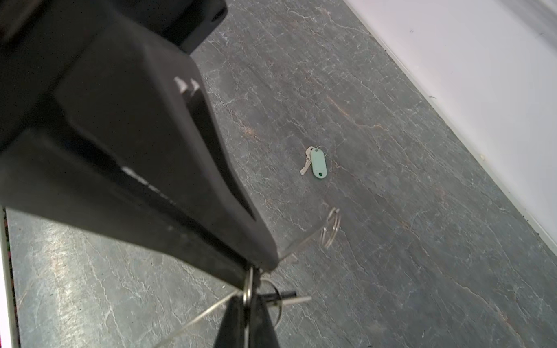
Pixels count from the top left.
Pixel (375, 272) and the green-tagged key seen at (319, 165) are 16 centimetres apart.
Pixel (360, 6) and pixel (407, 189) are 42 centimetres apart.
Pixel (434, 180) and pixel (545, 140) are 16 centimetres apart.
